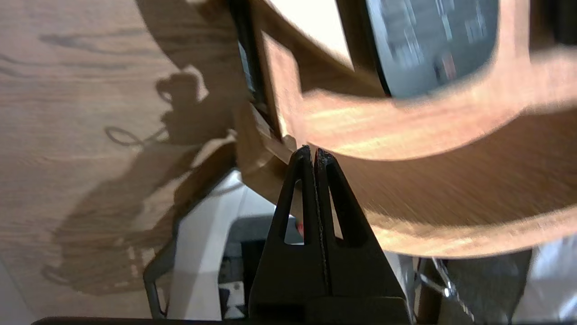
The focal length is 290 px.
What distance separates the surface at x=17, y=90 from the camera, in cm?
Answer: approx. 59.5 cm
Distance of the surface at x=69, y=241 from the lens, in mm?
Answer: approx. 728 mm
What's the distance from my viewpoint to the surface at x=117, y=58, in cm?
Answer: approx. 60.4 cm
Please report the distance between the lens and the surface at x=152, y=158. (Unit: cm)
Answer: approx. 69.2 cm
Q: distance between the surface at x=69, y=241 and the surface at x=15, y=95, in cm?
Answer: approx. 35.7 cm
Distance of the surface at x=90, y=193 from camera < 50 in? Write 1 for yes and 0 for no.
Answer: 1
